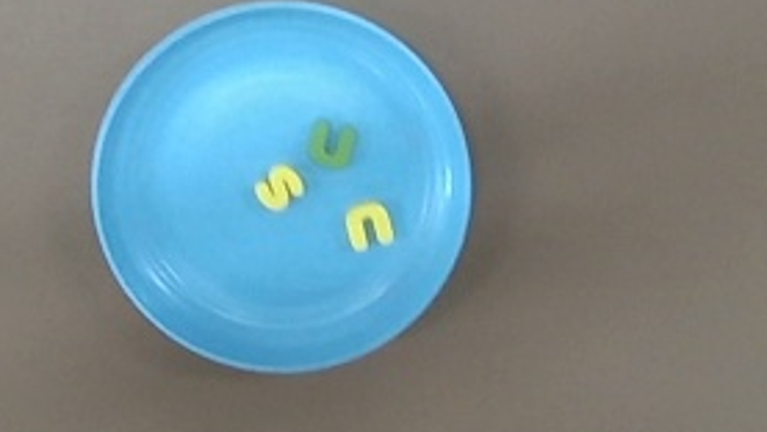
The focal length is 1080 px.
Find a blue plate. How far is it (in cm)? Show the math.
Pixel: (267, 270)
Opposite edges: (114, 271), (450, 102)
Size in pixels = √((450 - 114)² + (271 - 102)²) = 376 px
True size ≈ 19.6 cm
Distance = focal length × true size / size in pixels = 1080 × 19.6 / 376 = 56.3 cm
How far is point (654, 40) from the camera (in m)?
0.573
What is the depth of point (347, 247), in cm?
58.1
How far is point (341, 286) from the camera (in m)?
0.583
